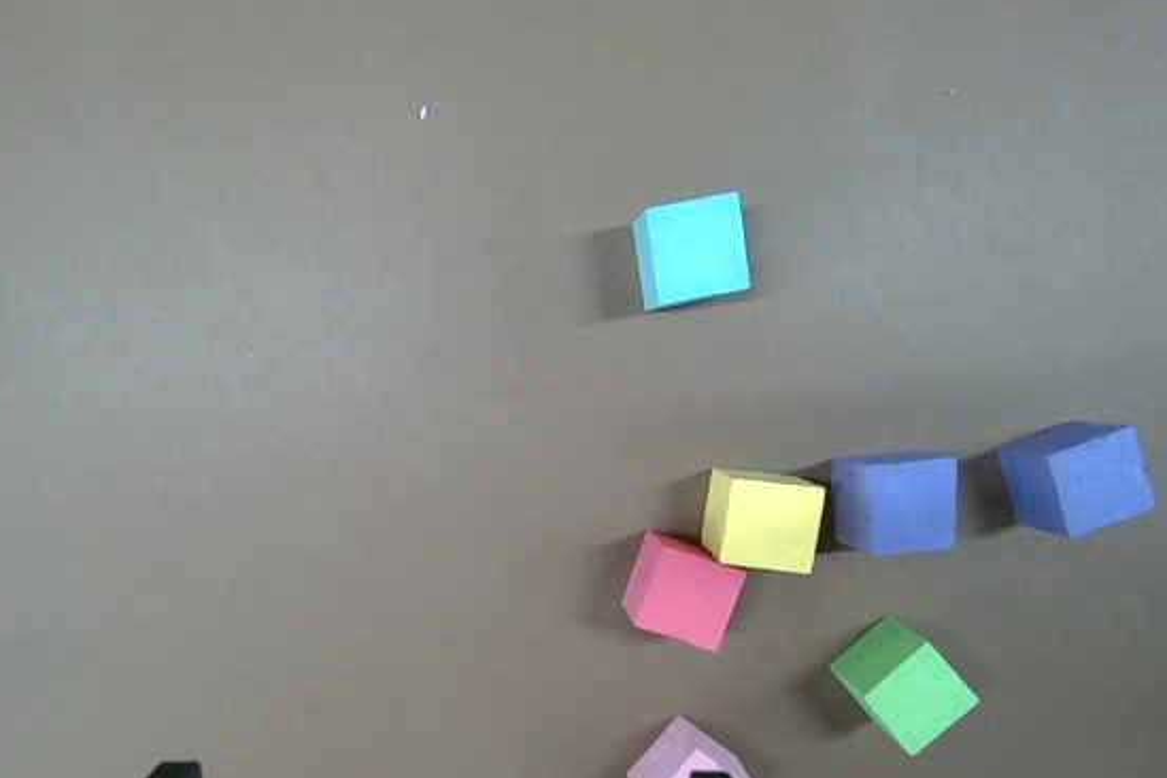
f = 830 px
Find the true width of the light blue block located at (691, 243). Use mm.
roughly 68 millimeters
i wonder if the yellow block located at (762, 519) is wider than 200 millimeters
no
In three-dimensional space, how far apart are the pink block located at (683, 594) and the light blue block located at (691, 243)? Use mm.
roughly 230 millimeters
